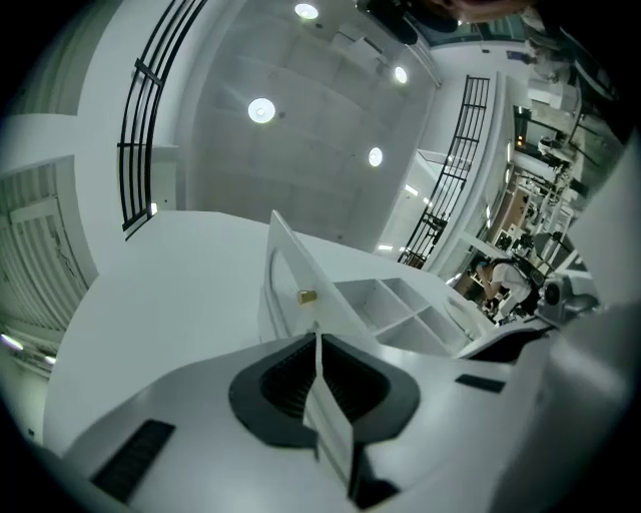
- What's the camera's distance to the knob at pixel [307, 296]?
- approx. 0.6 feet
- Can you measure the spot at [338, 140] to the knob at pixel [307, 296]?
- approx. 19.2 feet
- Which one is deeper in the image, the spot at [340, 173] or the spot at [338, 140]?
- the spot at [340, 173]
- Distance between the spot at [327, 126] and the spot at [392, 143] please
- approx. 9.0 feet
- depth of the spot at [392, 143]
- approx. 15.6 feet
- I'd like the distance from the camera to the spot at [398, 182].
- approx. 16.6 feet
